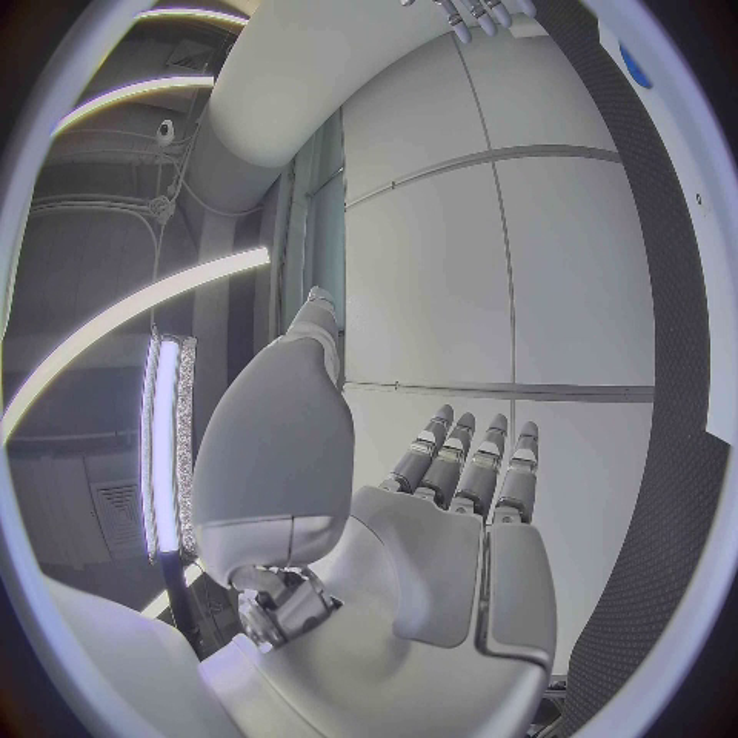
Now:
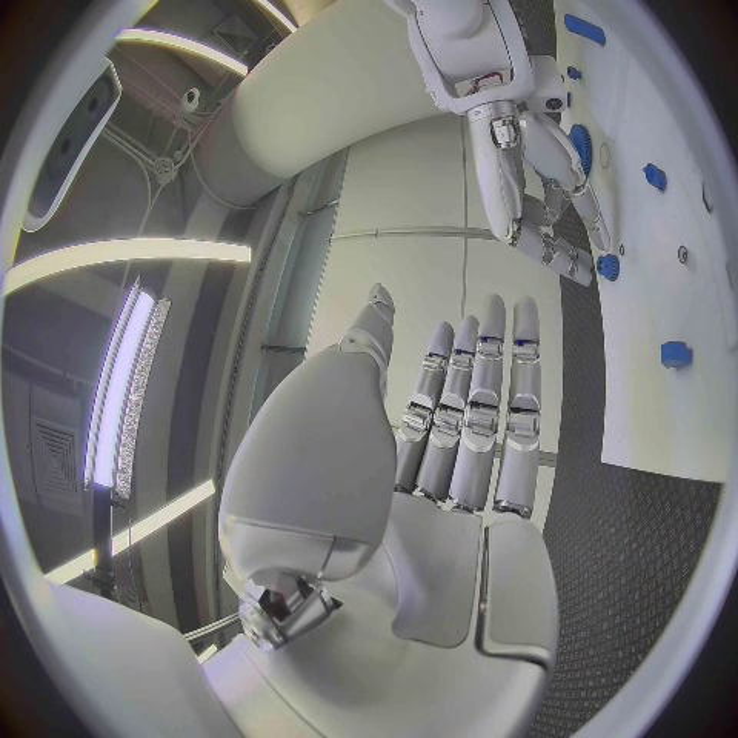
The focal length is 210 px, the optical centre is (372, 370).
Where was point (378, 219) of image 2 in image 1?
[392, 170]
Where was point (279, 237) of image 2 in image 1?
[292, 226]
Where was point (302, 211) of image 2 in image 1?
[308, 192]
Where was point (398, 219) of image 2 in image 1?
[414, 163]
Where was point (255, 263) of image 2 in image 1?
[275, 261]
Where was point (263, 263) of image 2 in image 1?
[283, 258]
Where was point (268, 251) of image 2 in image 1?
[284, 244]
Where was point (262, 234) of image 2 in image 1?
[274, 229]
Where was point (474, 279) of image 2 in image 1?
[512, 205]
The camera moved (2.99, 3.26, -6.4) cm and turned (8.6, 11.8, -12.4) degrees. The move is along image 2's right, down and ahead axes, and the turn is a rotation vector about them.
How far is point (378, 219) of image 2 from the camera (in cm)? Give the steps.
Match in image 1: (392, 170)
Lens distortion: too large to triangulate
Depth by eye ≈ 103.7 cm
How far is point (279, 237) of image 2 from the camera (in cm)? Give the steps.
Match in image 1: (292, 226)
Lens distortion: too large to triangulate
Depth by eye ≈ 150.5 cm
